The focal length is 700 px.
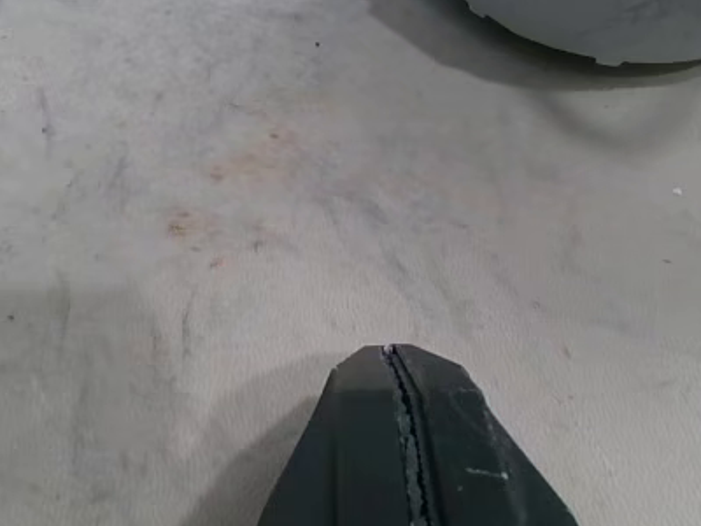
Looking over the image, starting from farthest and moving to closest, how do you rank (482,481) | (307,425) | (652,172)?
1. (652,172)
2. (307,425)
3. (482,481)

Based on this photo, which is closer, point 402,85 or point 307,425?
point 307,425

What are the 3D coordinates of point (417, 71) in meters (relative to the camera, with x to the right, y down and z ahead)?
(0.014, -0.040, 0.146)

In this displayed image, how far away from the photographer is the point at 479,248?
11.6cm

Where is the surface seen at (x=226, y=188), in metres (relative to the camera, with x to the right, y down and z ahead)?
(-0.021, -0.013, 0.120)

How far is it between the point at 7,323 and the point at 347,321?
1.97 inches

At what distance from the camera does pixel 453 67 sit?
5.82 inches

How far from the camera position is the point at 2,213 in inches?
4.40

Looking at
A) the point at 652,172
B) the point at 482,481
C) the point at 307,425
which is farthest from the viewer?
the point at 652,172

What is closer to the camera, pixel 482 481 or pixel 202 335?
pixel 482 481

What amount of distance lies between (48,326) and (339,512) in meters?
0.057

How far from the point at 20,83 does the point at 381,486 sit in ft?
0.366

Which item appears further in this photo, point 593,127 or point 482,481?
point 593,127

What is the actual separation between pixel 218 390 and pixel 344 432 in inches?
0.95

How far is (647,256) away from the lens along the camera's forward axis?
0.118m

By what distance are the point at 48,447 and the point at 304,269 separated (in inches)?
1.80

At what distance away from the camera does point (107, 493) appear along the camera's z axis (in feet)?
0.269

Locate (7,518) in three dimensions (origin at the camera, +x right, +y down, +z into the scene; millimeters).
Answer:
(-42, 31, 80)

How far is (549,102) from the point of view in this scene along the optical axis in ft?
0.467

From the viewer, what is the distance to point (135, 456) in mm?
86

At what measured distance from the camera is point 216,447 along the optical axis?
86 millimetres

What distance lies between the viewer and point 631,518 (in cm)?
8.5

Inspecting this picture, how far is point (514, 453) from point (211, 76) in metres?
0.099
